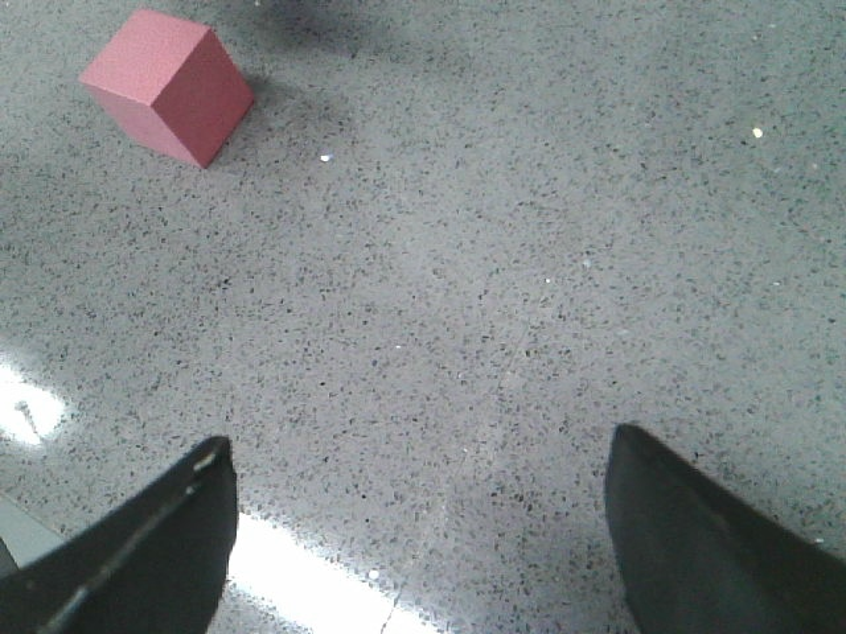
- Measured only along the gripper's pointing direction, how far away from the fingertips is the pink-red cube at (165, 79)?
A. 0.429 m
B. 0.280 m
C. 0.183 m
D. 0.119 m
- B
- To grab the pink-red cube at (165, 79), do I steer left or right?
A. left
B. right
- A
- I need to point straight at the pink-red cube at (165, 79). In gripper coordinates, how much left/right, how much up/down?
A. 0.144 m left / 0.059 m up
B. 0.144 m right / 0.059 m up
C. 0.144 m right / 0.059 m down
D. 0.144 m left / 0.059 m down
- A
